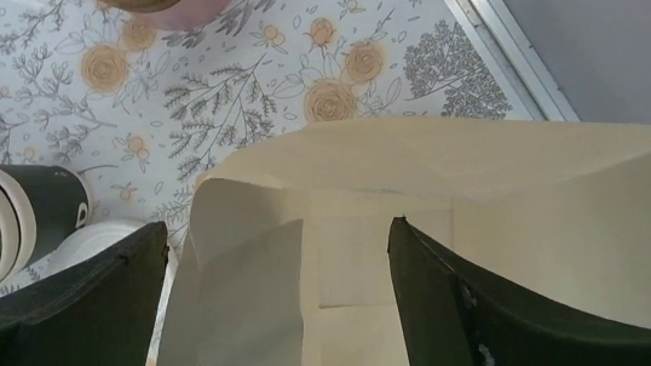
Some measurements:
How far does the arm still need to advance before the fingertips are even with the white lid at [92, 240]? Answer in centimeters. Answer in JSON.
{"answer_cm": 11.1}

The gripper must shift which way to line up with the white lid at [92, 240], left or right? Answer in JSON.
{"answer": "left"}

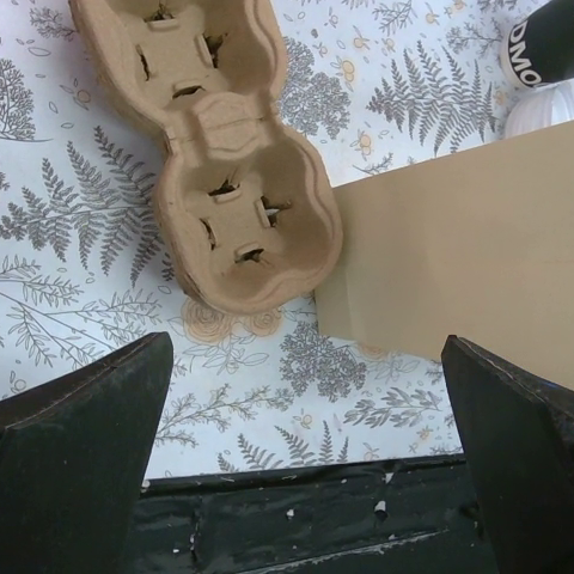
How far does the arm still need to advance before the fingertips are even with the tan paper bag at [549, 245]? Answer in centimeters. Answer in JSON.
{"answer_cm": 5.9}

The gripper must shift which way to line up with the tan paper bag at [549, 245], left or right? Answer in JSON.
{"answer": "right"}

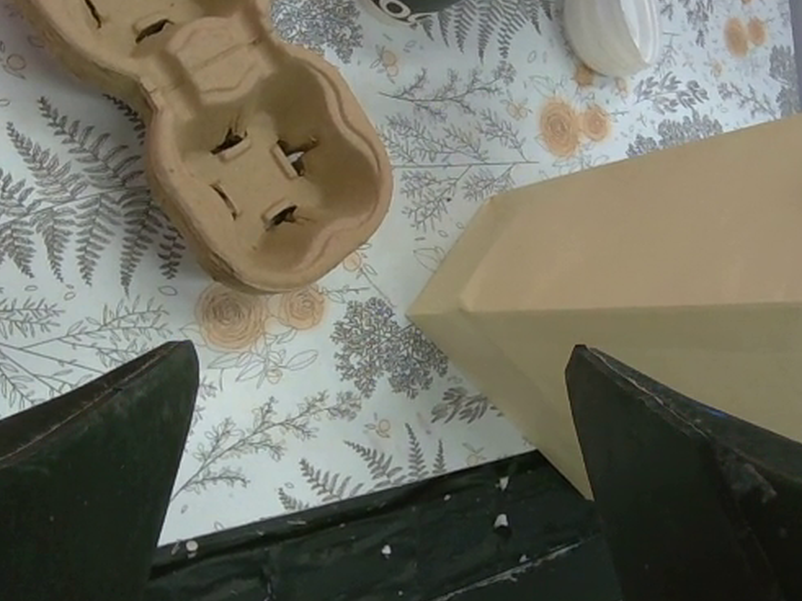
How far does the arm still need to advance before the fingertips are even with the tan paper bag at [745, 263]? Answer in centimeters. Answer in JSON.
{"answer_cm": 7.3}

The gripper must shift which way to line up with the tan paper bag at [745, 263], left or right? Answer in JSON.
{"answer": "right"}

